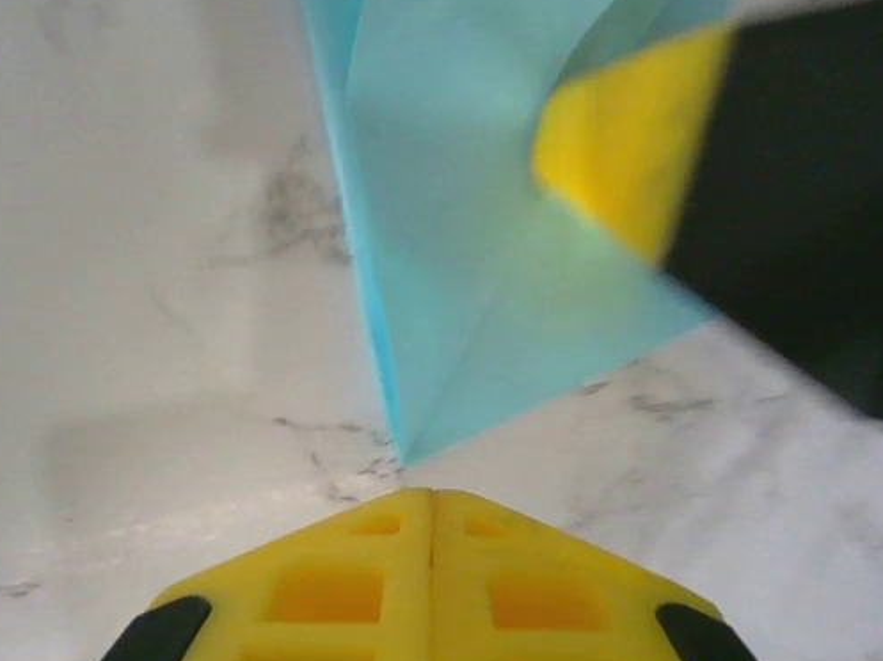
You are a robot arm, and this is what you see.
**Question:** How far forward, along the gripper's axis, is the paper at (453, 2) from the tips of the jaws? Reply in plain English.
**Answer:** Only counting the approach direction, the paper at (453, 2) is forward of the fingertip plane by 0.057 m.

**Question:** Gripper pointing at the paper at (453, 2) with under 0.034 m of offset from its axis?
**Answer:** No.

